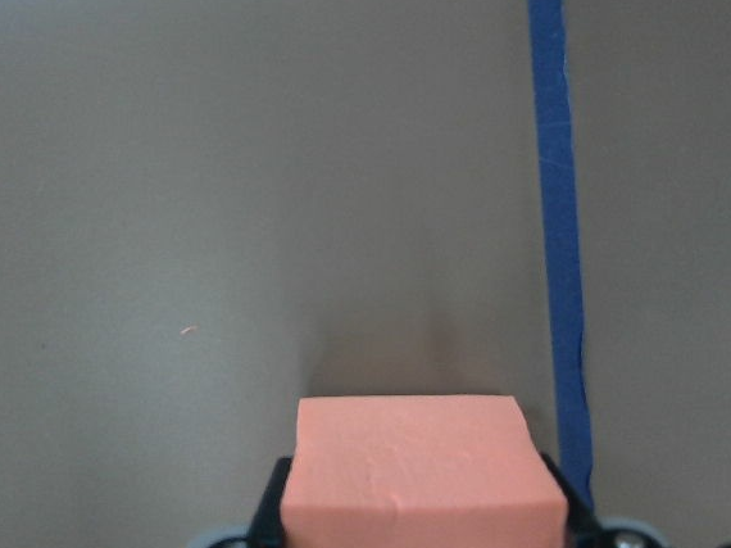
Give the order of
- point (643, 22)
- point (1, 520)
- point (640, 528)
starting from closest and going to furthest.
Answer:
point (640, 528) < point (643, 22) < point (1, 520)

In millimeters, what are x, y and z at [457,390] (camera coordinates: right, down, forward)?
(27, 35, 177)

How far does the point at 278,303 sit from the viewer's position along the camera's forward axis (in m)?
0.175

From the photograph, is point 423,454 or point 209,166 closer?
point 423,454

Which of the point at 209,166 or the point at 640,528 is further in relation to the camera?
the point at 209,166

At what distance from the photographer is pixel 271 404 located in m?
0.178

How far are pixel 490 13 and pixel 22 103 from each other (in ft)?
0.444

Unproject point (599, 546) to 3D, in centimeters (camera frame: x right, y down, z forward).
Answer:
(4.7, 5.4, 11.9)

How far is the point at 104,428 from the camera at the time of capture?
18.1cm

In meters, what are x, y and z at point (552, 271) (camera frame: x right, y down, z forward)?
(0.054, -0.001, 0.172)

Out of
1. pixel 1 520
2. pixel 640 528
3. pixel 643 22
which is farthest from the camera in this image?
pixel 1 520

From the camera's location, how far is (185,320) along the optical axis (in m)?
0.176

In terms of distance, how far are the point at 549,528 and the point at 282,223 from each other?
104 mm

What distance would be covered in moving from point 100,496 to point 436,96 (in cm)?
15.7

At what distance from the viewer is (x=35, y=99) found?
17.0 cm

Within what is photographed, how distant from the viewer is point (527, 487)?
0.127 meters

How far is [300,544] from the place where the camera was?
0.121 meters

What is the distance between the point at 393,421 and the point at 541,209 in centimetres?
7.3

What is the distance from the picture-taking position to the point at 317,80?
16.8 cm

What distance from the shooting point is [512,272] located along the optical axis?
17.2cm

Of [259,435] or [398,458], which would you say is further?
[259,435]

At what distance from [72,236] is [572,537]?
0.501 feet

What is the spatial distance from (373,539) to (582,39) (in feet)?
0.458
